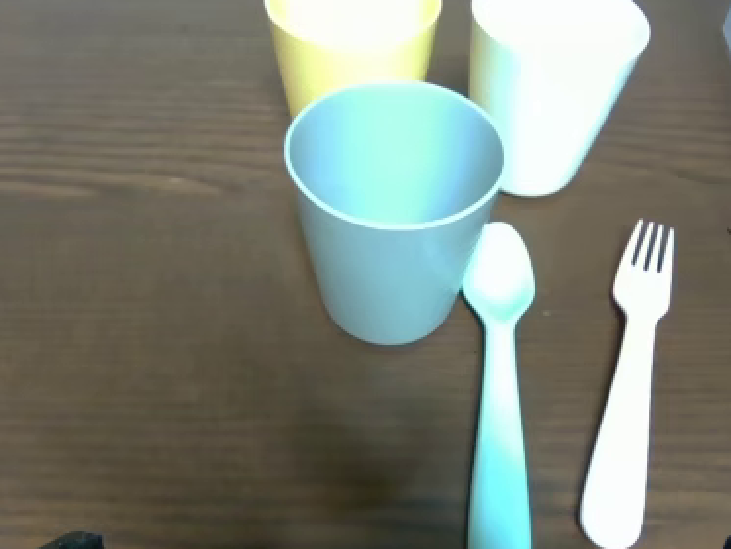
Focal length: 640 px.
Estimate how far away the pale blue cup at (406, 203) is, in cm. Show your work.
True size ≈ 9.7 cm
Endpoints: (376, 82), (437, 326)
Size in the image = √((437 - 376)² + (326 - 82)²) = 252 px
Depth = focal length × true size / size in the image = 640 × 9.7 / 252 = 24.6 cm
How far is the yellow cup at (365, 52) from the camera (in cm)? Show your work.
True size ≈ 6.5 cm
Endpoints: (277, 52), (430, 52)
Size in the image = 430 - 277 = 153 px
Depth = focal length × true size / size in the image = 640 × 6.5 / 153 = 27.2 cm
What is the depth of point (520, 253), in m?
0.290
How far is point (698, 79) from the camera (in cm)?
39.7
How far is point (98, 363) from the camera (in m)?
0.259
